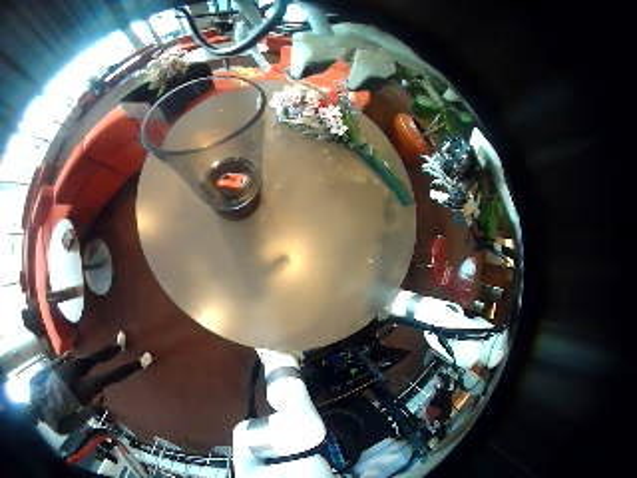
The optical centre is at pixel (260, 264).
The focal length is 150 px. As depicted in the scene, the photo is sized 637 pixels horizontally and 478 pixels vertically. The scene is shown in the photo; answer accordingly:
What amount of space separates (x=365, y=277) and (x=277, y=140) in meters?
0.446

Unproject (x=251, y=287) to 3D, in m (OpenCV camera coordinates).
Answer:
(-0.016, 0.053, 0.350)

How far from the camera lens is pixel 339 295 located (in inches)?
14.17

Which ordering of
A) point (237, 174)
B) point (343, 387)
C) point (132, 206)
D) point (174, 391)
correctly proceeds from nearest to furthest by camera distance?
point (237, 174), point (343, 387), point (132, 206), point (174, 391)

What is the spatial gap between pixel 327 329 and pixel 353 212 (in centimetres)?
32.7

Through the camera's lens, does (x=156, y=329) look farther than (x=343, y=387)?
Yes

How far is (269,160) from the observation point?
32.8 centimetres

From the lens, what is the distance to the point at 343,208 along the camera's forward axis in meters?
0.343

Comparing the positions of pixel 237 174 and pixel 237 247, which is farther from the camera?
pixel 237 247

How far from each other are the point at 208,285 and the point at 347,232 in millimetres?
379

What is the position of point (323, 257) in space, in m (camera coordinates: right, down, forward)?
(0.161, -0.019, 0.351)

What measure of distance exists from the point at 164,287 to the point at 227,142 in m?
0.368

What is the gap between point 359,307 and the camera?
365 mm

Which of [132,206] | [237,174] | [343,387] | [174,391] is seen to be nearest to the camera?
[237,174]

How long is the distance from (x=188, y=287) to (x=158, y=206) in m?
0.227

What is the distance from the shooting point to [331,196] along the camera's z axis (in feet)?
1.113

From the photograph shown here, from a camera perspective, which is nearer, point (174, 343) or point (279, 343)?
point (279, 343)

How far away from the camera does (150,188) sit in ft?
1.046

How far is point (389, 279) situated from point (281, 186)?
0.420 meters

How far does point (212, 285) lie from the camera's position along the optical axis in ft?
1.137

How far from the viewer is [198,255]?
1.115 ft

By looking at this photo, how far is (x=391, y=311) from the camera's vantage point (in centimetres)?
38.8

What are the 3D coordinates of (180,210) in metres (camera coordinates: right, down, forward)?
(-0.193, -0.137, 0.329)
